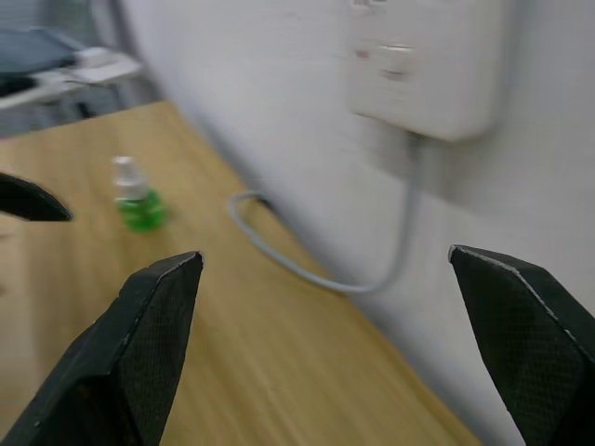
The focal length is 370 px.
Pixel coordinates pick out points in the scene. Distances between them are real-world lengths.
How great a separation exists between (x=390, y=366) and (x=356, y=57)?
0.230 meters

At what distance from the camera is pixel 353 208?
31.9 centimetres

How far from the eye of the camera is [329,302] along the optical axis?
0.331m

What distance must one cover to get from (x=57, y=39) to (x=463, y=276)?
1106 millimetres

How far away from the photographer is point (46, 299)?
331 mm

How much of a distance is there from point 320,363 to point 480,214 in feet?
0.551

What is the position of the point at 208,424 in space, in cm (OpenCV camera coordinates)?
(-6.4, 14.5, 25.5)

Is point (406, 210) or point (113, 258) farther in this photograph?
point (113, 258)

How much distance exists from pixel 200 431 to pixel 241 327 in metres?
0.083

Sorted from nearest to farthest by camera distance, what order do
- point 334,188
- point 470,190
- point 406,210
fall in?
1. point 470,190
2. point 406,210
3. point 334,188

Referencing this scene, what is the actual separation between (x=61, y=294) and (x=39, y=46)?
32.03 inches

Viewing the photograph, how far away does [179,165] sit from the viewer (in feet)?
1.578

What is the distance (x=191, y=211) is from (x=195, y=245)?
0.053m

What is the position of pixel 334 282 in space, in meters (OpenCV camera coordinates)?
(0.034, 0.059, 0.342)

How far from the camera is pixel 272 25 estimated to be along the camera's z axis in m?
0.326

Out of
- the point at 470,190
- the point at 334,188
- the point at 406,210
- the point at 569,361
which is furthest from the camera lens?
the point at 334,188

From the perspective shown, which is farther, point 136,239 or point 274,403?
point 136,239

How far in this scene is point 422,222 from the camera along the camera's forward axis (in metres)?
0.249

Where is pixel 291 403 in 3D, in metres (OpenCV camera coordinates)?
(-0.005, 0.136, 0.267)

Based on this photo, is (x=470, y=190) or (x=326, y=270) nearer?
(x=470, y=190)

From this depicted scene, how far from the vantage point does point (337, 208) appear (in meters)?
0.342

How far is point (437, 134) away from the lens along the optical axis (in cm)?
18.0

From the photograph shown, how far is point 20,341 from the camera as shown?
0.302 meters
